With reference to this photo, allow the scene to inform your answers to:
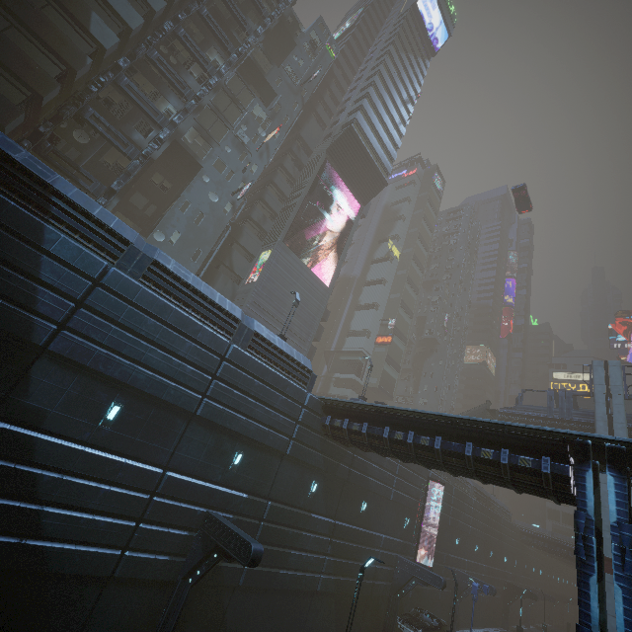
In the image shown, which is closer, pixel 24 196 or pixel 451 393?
pixel 24 196

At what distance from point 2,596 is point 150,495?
14.5ft

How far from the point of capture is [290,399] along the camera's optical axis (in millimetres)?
18156

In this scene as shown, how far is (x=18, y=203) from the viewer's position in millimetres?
10602

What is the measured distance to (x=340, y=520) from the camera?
20641 mm

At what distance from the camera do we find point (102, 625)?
36.7ft

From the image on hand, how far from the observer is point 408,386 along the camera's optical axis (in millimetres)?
71125

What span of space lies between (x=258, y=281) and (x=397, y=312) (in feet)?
118

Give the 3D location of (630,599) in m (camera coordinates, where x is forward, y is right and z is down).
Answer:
(8.86, 8.82, 7.96)

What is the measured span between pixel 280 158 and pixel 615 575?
42.3m

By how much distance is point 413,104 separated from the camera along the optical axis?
5197cm

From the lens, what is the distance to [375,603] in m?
22.3

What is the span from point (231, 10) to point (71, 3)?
15907 millimetres

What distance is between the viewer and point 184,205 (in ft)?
90.2

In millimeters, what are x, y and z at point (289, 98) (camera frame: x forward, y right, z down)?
(37656, -3118, -25948)

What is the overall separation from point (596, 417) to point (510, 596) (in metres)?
28.5

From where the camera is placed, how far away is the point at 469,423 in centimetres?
1421

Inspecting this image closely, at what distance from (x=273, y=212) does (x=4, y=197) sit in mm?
28563

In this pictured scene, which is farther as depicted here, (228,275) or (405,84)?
(405,84)

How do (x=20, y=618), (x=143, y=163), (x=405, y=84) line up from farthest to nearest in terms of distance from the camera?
(x=405, y=84), (x=143, y=163), (x=20, y=618)

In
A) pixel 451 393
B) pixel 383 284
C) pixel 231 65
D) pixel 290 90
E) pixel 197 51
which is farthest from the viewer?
pixel 451 393

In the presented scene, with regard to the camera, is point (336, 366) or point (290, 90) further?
point (336, 366)

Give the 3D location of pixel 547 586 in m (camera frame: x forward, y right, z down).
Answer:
(58.62, 42.96, 50.11)
